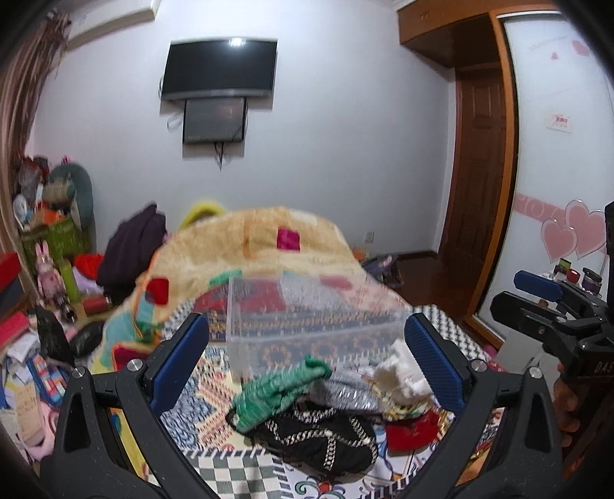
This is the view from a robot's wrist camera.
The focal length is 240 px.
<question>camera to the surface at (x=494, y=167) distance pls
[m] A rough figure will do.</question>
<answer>1.4m</answer>
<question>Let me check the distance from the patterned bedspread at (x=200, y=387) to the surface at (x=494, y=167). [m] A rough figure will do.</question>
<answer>2.2m</answer>
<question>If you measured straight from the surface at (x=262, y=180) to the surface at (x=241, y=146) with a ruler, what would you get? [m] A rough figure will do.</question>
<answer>0.3m</answer>
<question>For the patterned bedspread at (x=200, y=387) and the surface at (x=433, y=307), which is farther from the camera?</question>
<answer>The surface at (x=433, y=307)</answer>
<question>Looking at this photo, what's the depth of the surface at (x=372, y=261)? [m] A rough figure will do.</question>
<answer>1.6m</answer>
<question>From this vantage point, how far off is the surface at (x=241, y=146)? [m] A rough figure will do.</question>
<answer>1.4m</answer>
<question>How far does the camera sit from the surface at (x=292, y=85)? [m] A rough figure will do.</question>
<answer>1.3m</answer>
